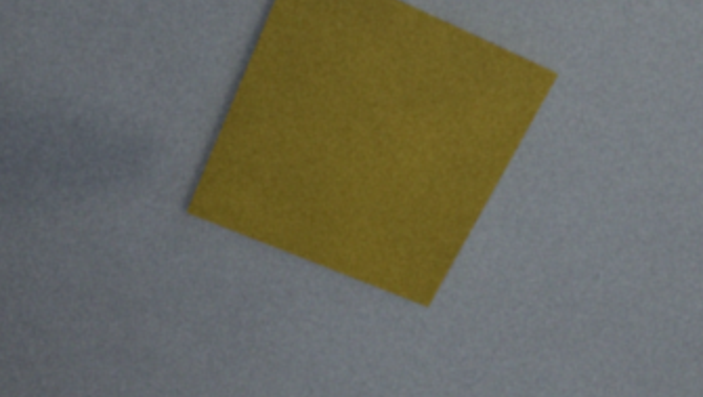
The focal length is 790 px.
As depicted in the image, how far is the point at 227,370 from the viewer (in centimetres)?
28.2

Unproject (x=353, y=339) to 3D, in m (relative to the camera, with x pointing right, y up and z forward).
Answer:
(0.001, -0.050, 0.281)

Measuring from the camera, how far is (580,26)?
0.246 meters

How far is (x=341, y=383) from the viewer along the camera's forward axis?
0.941 ft

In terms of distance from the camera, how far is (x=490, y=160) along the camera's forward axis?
0.837 ft

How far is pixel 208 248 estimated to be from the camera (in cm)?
26.4

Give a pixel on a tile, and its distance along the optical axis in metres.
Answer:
(366, 133), 0.249 metres

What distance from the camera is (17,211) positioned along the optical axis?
25.5 centimetres

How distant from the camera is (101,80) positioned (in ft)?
0.791

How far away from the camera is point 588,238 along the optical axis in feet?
0.894
